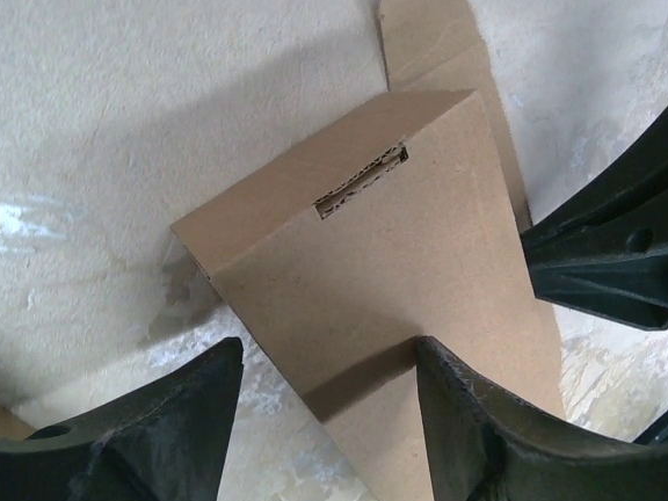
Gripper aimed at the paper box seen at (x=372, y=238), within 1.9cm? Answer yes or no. no
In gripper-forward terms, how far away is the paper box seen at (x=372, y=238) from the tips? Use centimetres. Roughly 0.9cm ahead of the tips.
